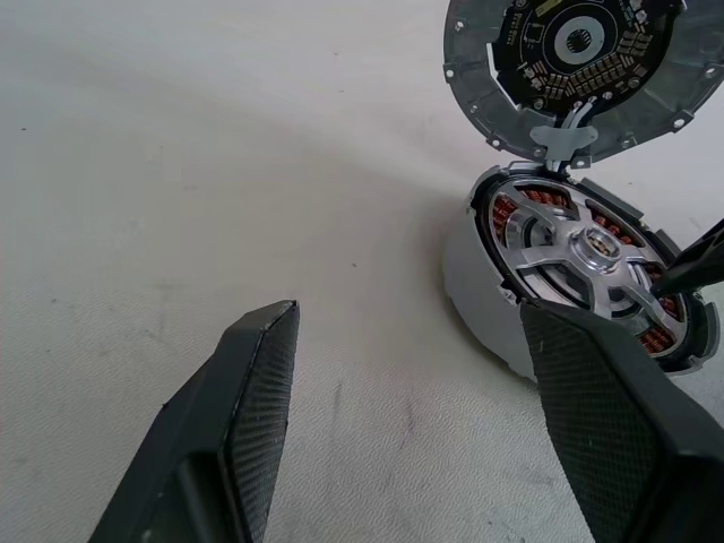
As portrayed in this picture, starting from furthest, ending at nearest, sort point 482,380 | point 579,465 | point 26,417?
point 482,380 > point 26,417 > point 579,465

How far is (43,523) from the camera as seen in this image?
9.9 cm

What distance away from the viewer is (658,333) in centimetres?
15.3

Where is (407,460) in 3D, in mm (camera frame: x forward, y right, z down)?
(133, 14, 56)

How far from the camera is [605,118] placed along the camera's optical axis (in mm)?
161

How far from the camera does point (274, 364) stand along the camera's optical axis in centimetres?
8.0

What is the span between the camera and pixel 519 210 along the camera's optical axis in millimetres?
169

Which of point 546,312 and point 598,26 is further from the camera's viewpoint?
point 598,26

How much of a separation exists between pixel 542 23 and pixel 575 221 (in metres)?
0.071

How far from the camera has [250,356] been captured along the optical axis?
7.1 cm

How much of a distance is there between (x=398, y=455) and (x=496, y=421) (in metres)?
0.038

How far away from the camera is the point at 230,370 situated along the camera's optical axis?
68mm

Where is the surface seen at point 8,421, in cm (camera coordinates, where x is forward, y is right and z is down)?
(11.0, -8.8, 3.7)

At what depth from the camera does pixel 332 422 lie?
13.3 centimetres

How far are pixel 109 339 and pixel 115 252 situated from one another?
34 mm

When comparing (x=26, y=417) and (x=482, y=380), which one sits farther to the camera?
(x=482, y=380)

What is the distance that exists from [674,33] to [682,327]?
3.82 inches
